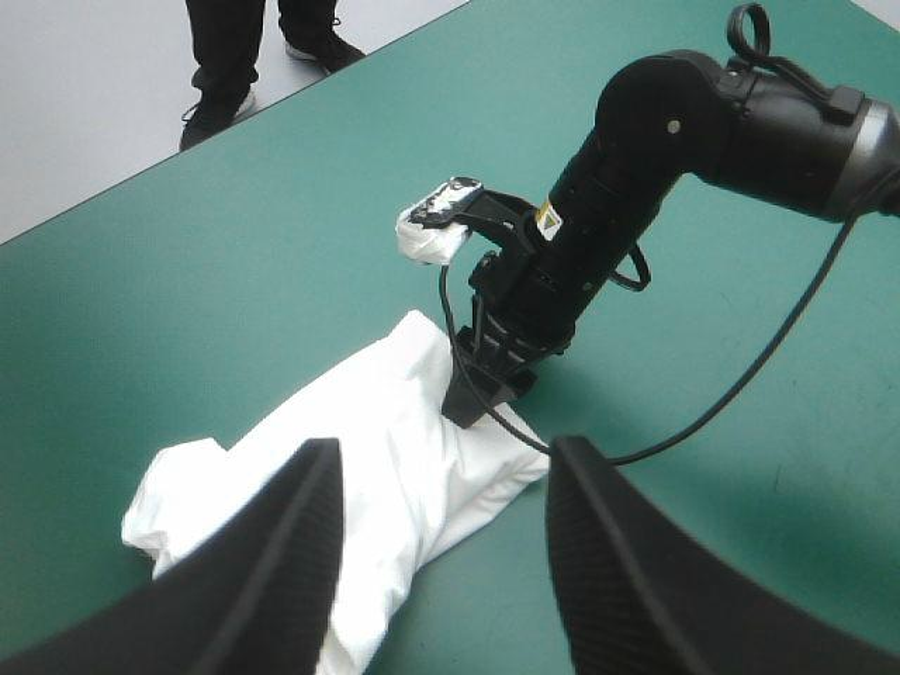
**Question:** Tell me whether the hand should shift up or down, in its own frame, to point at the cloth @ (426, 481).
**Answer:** Down.

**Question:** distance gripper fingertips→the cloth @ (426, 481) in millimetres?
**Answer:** 366mm.

